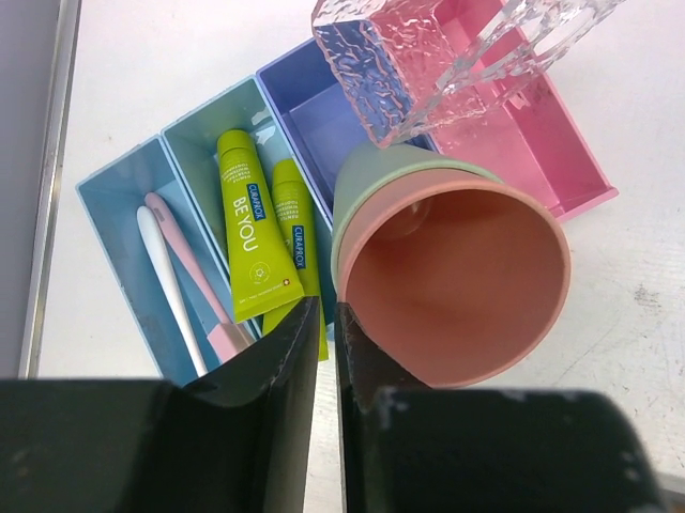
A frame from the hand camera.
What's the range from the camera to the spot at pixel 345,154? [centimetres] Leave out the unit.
32.2
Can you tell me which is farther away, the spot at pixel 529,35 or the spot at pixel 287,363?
spot at pixel 529,35
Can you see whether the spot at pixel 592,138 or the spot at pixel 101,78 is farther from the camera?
spot at pixel 101,78
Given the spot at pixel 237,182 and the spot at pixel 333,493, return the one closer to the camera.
spot at pixel 237,182
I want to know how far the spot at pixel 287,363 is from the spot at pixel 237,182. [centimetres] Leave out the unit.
21.7
